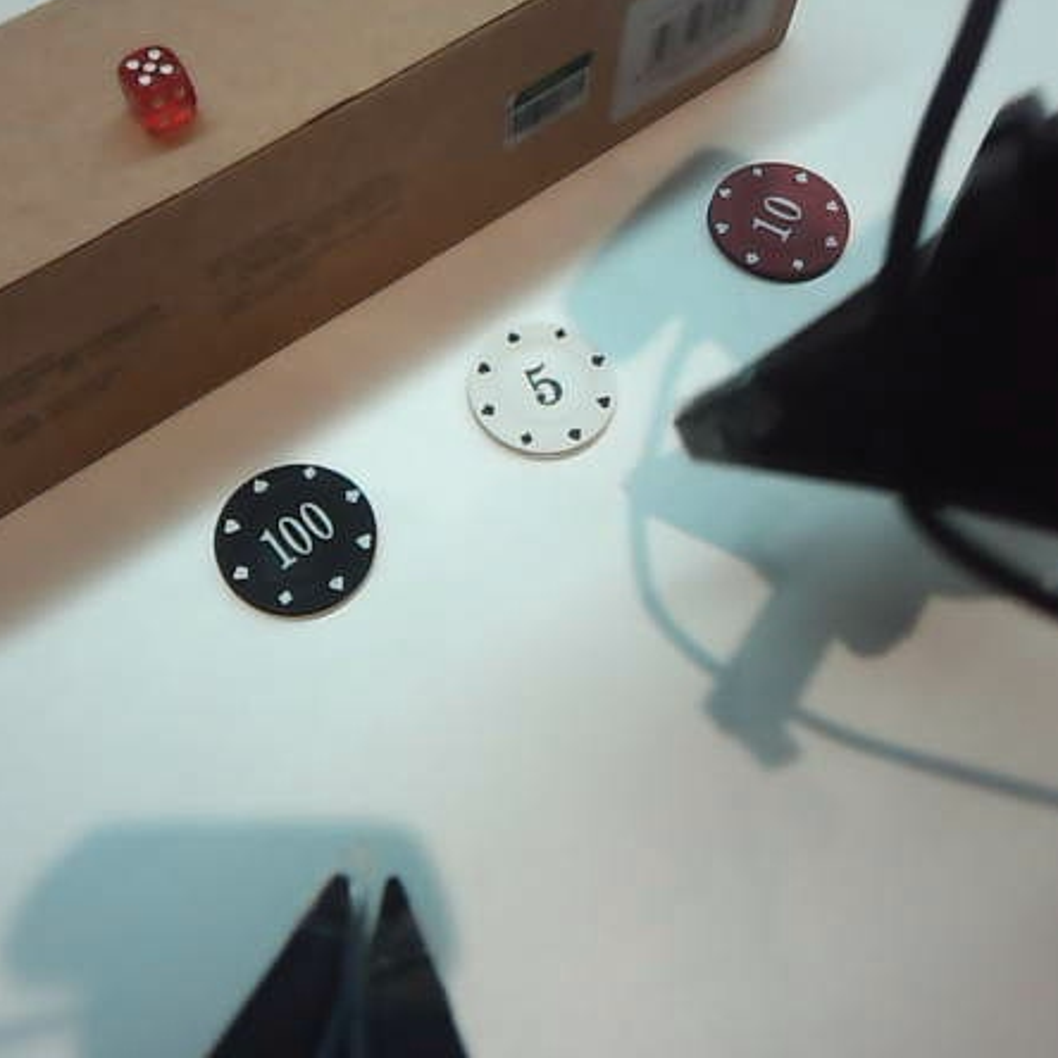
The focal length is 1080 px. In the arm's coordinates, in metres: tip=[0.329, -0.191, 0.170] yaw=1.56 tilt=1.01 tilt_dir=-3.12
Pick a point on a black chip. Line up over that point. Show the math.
Black chip: at (299, 539)
Spot straight below the gripper: (439, 1017)
Gap right in the image ≈ -0.037 m
Gap up in the image ≈ 0.101 m
Image right, in the arm's axes = (cos(yaw), sin(yaw)) = (cos(1.56), sin(1.56)) = (0.011, 1.000)
Image up, in the arm's axes = (-sin(yaw), cos(yaw)) = (-1.000, 0.011)
Move = gap right × image right + gap up × image up = -0.037 × (0.011, 1.000) + 0.101 × (-1.000, 0.011) = (-0.101, -0.036) m
New position = tip + move = (0.329, -0.191) + (-0.101, -0.036) = (0.228, -0.227) m
Distance to move = √((-0.101)² + (-0.036)²) = 0.107 m
Lined up before the move (within 0.02 m)? 0.107 ≥ 0.02, so no
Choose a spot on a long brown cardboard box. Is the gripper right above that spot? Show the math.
Long brown cardboard box: at (158, 225)
Spot straight below the gripper: (439, 1017)
Gap right in the image ≈ -0.059 m
Gap up in the image ≈ 0.140 m
Image right, in the arm's axes = (cos(yaw), sin(yaw)) = (cos(1.56), sin(1.56)) = (0.011, 1.000)
Image up, in the arm's axes = (-sin(yaw), cos(yaw)) = (-1.000, 0.011)
Move = gap right × image right + gap up × image up = -0.059 × (0.011, 1.000) + 0.140 × (-1.000, 0.011) = (-0.141, -0.057) m
New position = tip + move = (0.329, -0.191) + (-0.141, -0.057) = (0.188, -0.248) m
Distance to move = √((-0.141)² + (-0.057)²) = 0.152 m
Lined up (within 0.02 m)? 0.152 ≥ 0.02, so no
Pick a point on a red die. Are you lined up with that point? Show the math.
Red die: at (158, 89)
Spot straight below the gripper: (439, 1017)
Gap right in the image ≈ -0.058 m
Gap up in the image ≈ 0.160 m
Image right, in the arm's axes = (cos(yaw), sin(yaw)) = (cos(1.56), sin(1.56)) = (0.011, 1.000)
Image up, in the arm's axes = (-sin(yaw), cos(yaw)) = (-1.000, 0.011)
Move = gap right × image right + gap up × image up = -0.058 × (0.011, 1.000) + 0.160 × (-1.000, 0.011) = (-0.161, -0.056) m
New position = tip + move = (0.329, -0.191) + (-0.161, -0.056) = (0.168, -0.247) m
Distance to move = √((-0.161)² + (-0.056)²) = 0.170 m
Lined up (within 0.02 m)? 0.170 ≥ 0.02, so no
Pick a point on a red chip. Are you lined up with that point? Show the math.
Red chip: at (775, 220)
Spot straight below the gripper: (439, 1017)
Gap right in the image ≈ 0.087 m
Gap up in the image ≈ 0.201 m
Image right, in the arm's axes = (cos(yaw), sin(yaw)) = (cos(1.56), sin(1.56)) = (0.011, 1.000)
Image up, in the arm's axes = (-sin(yaw), cos(yaw)) = (-1.000, 0.011)
Move = gap right × image right + gap up × image up = 0.087 × (0.011, 1.000) + 0.201 × (-1.000, 0.011) = (-0.200, 0.089) m
New position = tip + move = (0.329, -0.191) + (-0.200, 0.089) = (0.129, -0.102) m
Distance to move = √((-0.200)² + 0.089²) = 0.219 m
Lined up (within 0.02 m)? 0.219 ≥ 0.02, so no
